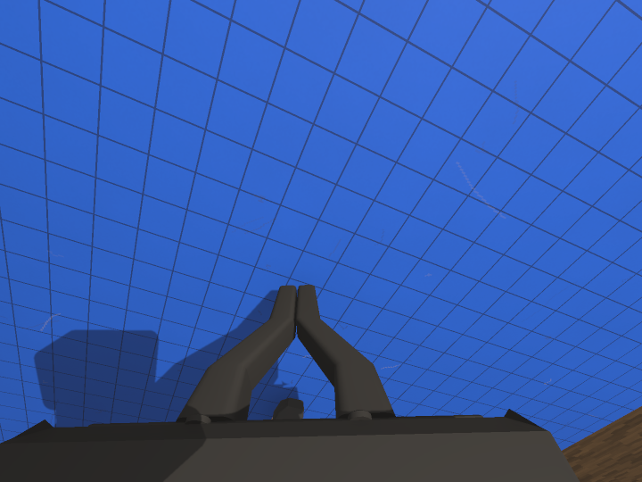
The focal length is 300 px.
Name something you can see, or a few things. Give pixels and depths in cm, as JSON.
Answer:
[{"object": "plug", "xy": [289, 410], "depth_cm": 15.8}]

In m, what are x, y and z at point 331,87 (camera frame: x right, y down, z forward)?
(0.003, -0.043, 0.084)

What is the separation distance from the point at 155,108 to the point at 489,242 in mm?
121

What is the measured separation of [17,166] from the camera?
9.4cm

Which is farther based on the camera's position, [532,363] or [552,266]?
[532,363]

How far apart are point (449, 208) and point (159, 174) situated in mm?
98

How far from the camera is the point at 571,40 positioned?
79 millimetres

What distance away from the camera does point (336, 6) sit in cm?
7.4

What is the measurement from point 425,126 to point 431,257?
0.050 m

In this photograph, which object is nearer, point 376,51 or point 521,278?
point 376,51

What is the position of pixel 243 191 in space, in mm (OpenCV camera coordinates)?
(-26, -16, 100)

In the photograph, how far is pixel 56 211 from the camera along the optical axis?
102 millimetres

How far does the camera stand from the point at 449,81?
0.084 meters

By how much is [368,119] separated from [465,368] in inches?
5.31

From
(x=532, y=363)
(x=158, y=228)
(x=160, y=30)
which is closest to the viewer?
(x=160, y=30)

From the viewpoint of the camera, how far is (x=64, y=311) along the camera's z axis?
0.127m

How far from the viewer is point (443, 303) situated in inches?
5.08

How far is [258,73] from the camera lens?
8.2cm
